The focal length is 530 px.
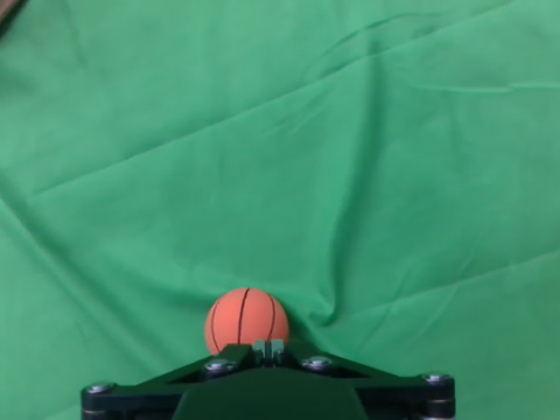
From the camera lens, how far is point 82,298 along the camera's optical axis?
43.3cm

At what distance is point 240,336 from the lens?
1.173 feet

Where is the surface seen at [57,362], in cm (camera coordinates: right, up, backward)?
(-18.3, -12.5, -43.7)

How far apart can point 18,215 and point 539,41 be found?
1.401 feet

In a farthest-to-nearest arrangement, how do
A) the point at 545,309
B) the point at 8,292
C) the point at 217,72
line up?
the point at 8,292
the point at 217,72
the point at 545,309

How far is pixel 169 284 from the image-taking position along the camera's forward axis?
1.383 ft

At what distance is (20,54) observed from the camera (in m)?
0.439

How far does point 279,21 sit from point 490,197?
206 millimetres

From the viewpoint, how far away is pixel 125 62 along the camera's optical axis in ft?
1.396

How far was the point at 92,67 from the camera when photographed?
430 millimetres

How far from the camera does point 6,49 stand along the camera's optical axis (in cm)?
44.1

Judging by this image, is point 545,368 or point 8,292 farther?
point 8,292

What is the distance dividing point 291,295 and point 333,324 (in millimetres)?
39

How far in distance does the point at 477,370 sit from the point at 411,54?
237 millimetres

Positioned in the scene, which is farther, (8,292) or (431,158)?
(8,292)

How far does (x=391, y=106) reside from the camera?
15.52 inches

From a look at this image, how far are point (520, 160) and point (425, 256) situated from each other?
0.316 feet

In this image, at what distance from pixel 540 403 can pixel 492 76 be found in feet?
0.776

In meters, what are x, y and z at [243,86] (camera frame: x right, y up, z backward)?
(-0.029, 0.096, -0.411)

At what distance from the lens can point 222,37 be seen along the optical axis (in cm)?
41.3

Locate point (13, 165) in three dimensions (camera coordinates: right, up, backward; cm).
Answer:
(-22.3, 3.8, -44.2)

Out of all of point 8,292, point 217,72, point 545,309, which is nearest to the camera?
point 545,309

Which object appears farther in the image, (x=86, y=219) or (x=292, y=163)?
(x=86, y=219)
